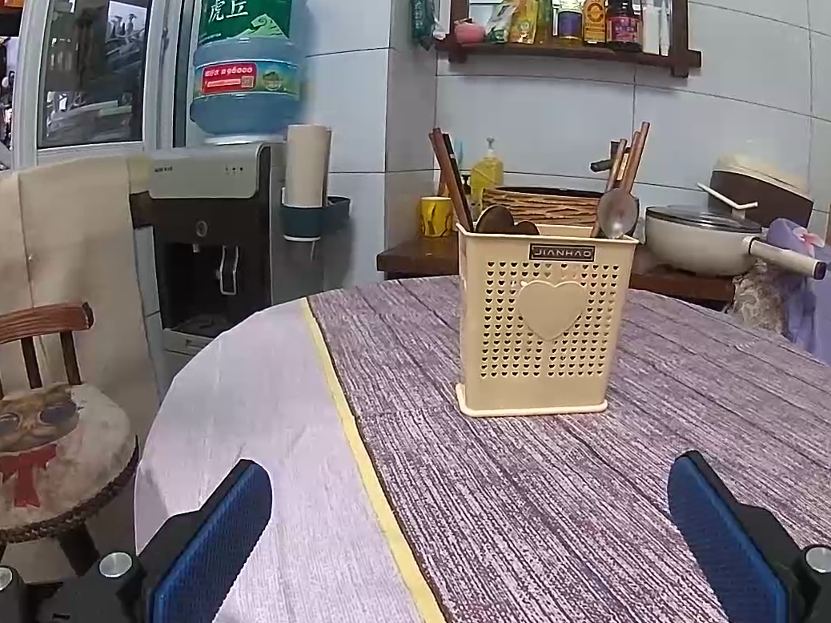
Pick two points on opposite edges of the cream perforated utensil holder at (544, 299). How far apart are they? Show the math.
Real size ≈ 13.3 cm
Opposite edges: (461, 319), (620, 321)
Apparent size = √((620 - 461)² + (321 - 319)²) = 159 px
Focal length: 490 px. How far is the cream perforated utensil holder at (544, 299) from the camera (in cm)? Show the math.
Depth = focal length · real size / apparent size = 490 · 13.3 / 159 = 41.0 cm
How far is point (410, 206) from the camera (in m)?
1.265
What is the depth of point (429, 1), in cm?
106.3
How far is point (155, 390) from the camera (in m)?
0.994
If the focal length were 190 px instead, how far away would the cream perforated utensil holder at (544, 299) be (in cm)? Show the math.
Depth = focal length · real size / apparent size = 190 · 13.3 / 159 = 15.9 cm
